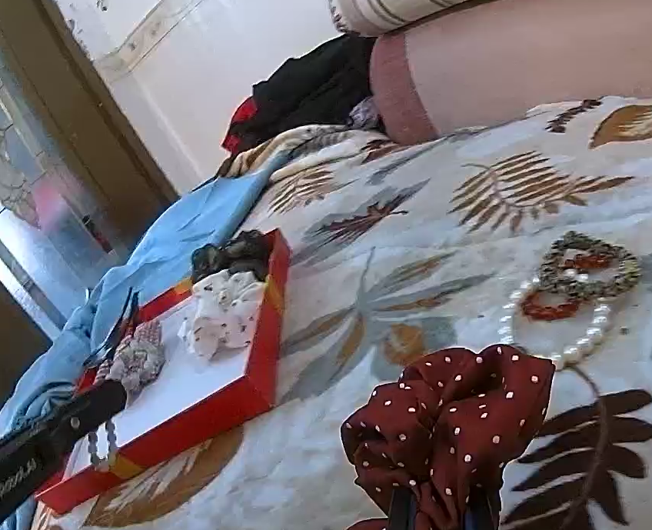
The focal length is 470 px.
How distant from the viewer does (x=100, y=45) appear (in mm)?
1262

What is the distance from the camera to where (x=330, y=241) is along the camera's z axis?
19.19 inches

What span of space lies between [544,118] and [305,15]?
0.68 metres

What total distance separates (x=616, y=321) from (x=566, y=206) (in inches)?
5.39

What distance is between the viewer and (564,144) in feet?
1.35

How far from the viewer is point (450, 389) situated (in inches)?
4.69

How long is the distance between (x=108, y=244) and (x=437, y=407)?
1346 mm

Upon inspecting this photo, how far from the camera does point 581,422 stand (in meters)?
0.17

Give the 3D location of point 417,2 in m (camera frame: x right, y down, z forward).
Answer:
(0.101, -0.374, 0.582)

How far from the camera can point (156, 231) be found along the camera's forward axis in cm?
91.2

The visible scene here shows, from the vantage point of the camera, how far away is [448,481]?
0.311 ft

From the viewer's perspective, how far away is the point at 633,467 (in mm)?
138

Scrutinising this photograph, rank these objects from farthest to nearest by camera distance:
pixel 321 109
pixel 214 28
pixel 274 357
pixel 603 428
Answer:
pixel 214 28 → pixel 321 109 → pixel 274 357 → pixel 603 428

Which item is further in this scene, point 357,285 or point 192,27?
point 192,27

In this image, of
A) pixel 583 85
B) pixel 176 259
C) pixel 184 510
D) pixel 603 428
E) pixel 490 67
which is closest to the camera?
pixel 603 428

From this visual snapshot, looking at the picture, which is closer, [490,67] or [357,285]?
[357,285]

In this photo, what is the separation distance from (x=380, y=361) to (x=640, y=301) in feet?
0.52

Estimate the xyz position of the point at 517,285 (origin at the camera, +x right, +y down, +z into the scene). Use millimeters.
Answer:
(117, 10, 275)

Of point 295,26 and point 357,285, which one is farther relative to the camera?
point 295,26

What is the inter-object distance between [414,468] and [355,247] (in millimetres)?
321

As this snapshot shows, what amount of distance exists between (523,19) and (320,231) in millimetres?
393

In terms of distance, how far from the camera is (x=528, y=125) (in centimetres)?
51.6

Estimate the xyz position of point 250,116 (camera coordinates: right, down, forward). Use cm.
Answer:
(-18.5, -34.8, 105.6)
